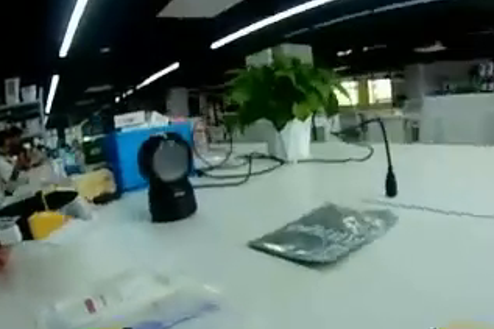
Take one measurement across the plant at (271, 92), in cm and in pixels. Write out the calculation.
Actual size ≈ 31.3 cm
Edge pixels: (232, 104), (335, 74)
Size in pixels = √((335 − 232)² + (104 − 74)²) = 107 px
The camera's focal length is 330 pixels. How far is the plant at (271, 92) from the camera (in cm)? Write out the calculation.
Distance = focal length × actual size / size in pixels = 330 × 31.3 / 107 = 96.5 cm
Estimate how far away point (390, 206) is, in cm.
45.2
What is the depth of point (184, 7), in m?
3.919
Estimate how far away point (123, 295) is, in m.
0.266
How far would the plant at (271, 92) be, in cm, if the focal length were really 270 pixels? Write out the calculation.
Distance = focal length × actual size / size in pixels = 270 × 31.3 / 107 = 79.0 cm
